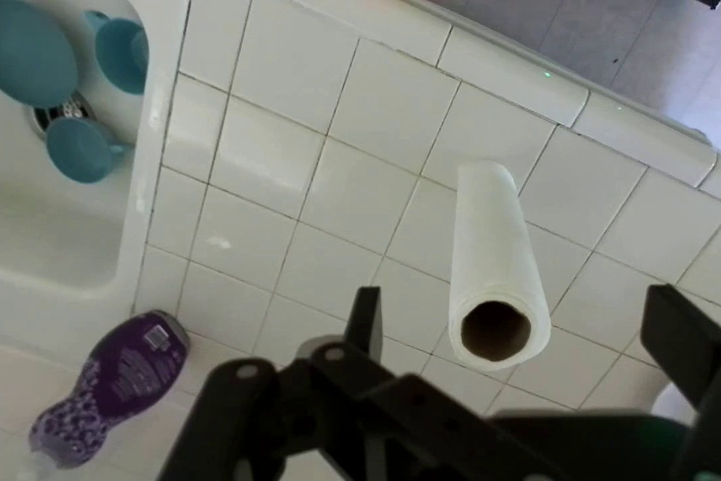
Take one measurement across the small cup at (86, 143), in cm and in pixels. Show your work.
True size ≈ 9.7 cm
Edges: (64, 174), (100, 124)
Apparent size = √((100 - 64)² + (174 - 124)²) = 62 px
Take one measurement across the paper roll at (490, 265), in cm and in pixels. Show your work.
True size ≈ 5.7 cm
Edges: (451, 265), (536, 265)
Apparent size = 536 - 451 = 85 px
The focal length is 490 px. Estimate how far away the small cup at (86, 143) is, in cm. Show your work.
Depth = focal length · true size / apparent size = 490 · 9.7 / 62 = 76.7 cm
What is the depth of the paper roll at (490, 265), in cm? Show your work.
Depth = focal length · true size / apparent size = 490 · 5.7 / 85 = 32.9 cm
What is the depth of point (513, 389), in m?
0.677
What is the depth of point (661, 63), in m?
1.329
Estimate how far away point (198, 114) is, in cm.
54.0
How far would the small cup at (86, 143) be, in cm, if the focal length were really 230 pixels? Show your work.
Depth = focal length · true size / apparent size = 230 · 9.7 / 62 = 36.0 cm
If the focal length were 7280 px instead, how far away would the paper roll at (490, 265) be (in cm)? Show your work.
Depth = focal length · true size / apparent size = 7280 · 5.7 / 85 = 488.2 cm
